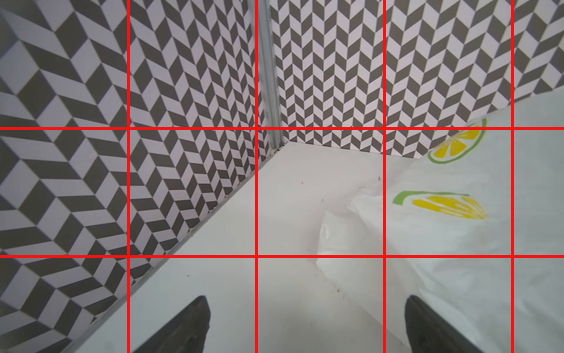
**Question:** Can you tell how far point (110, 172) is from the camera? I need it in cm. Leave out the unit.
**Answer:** 24.1

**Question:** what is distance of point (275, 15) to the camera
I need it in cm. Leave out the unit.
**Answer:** 42.2

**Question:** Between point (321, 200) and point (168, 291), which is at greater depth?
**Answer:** point (321, 200)

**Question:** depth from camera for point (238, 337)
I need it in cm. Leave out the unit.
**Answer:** 18.8

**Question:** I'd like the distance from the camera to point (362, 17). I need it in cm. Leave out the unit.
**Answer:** 37.1

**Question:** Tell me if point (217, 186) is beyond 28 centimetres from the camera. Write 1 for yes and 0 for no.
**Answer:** 1

